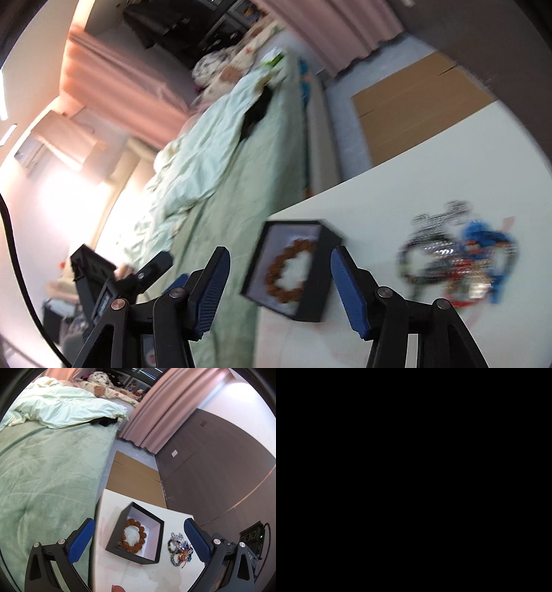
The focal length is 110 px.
Which of the dark wall near x=215, y=471 or the open black box near x=155, y=542 is the shorter distance from the camera? Tell me briefly.
Answer: The open black box is closest.
Which of pixel x=167, y=401 or the white table near x=110, y=505 is the shorter distance from the camera? Tell me briefly.
Answer: The white table near x=110, y=505 is closest.
Which of pixel x=143, y=547 or pixel x=111, y=484 is the shorter distance from the camera? Tell me briefly.
Answer: Pixel x=143, y=547 is closest.
Which of pixel x=99, y=409 or pixel x=130, y=559 is the shorter distance from the camera? Tell me briefly.
Answer: Pixel x=130, y=559 is closest.
Which of pixel x=115, y=405 or pixel x=188, y=453 is the shorter distance from the camera? Tell me briefly.
Answer: Pixel x=115, y=405 is closest.
